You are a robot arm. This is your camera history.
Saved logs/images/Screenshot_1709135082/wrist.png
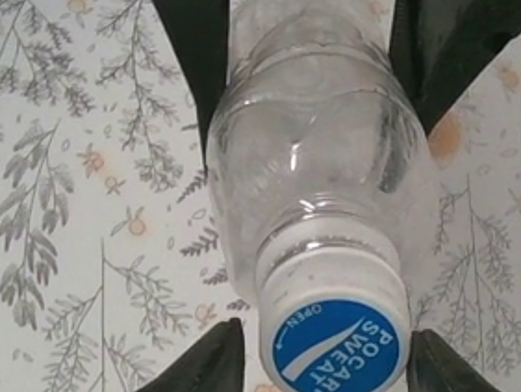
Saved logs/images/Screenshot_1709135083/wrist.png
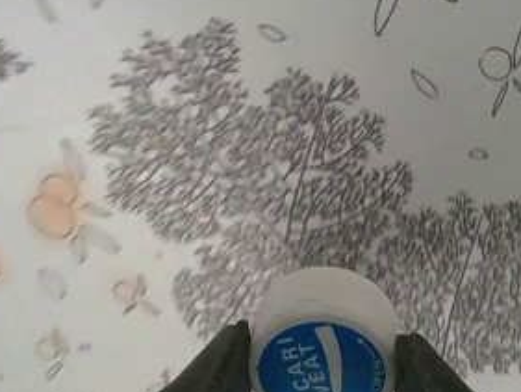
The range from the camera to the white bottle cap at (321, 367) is 13.6cm.
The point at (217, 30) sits 15.5cm from the camera.
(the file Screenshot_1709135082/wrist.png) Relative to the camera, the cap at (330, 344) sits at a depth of 13.6cm.
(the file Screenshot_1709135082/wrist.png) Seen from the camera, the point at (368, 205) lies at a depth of 15.8cm.
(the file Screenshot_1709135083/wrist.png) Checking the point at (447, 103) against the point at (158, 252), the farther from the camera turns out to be the point at (158, 252).
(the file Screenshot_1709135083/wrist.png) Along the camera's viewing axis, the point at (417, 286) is 16.8cm out.
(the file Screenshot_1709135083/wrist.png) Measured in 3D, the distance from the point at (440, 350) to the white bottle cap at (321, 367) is 4.9cm.
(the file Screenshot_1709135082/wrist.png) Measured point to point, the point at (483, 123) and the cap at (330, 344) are 35.9cm apart.
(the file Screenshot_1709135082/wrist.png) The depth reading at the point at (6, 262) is 36.9cm.
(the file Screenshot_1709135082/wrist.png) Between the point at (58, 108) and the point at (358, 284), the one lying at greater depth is the point at (58, 108).
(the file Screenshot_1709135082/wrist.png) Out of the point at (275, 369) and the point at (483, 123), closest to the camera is the point at (275, 369).
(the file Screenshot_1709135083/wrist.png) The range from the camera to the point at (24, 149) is 17.1cm.
